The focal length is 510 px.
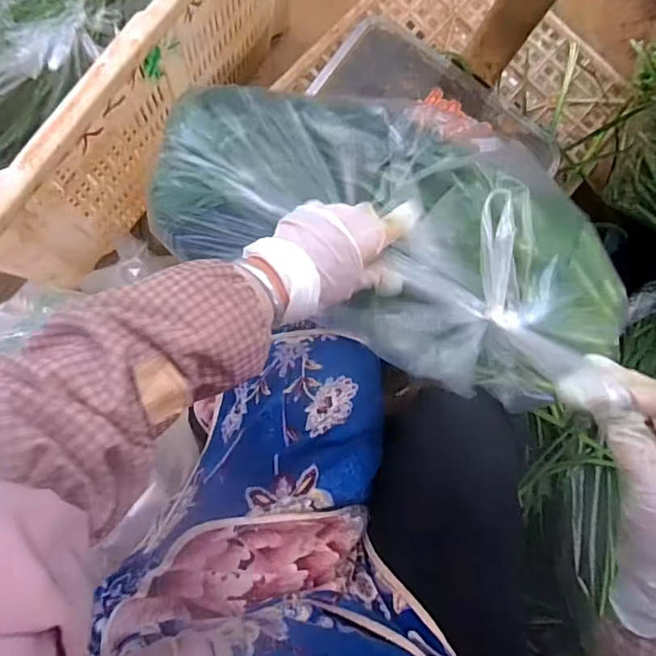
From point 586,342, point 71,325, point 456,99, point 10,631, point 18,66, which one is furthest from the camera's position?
point 18,66

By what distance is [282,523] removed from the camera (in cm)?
39.5

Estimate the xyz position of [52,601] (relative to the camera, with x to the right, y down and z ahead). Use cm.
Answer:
(-10.8, 10.7, 20.2)

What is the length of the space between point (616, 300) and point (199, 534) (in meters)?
0.416

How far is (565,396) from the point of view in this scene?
0.318 metres

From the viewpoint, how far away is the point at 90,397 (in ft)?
0.861

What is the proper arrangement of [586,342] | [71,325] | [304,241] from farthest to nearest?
[586,342] → [304,241] → [71,325]

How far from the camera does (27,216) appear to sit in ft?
1.731

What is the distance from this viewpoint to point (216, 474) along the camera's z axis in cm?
42.1

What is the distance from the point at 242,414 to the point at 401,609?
0.666ft

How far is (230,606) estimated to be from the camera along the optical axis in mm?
383

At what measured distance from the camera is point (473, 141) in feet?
1.508

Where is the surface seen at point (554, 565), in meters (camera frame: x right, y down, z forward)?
(0.301, 0.316, 0.683)

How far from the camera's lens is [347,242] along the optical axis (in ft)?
1.232

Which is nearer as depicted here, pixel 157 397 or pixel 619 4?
pixel 157 397

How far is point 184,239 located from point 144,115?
0.223 m

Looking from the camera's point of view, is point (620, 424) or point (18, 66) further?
point (18, 66)

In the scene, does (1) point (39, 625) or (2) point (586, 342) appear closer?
(1) point (39, 625)

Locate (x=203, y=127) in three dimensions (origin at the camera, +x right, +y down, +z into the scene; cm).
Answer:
(-11.2, -18.0, 46.0)

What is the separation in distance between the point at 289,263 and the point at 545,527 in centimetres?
55.5

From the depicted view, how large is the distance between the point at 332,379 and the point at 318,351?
0.027 meters

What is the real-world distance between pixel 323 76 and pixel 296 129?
0.143 metres

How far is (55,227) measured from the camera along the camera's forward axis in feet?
1.941
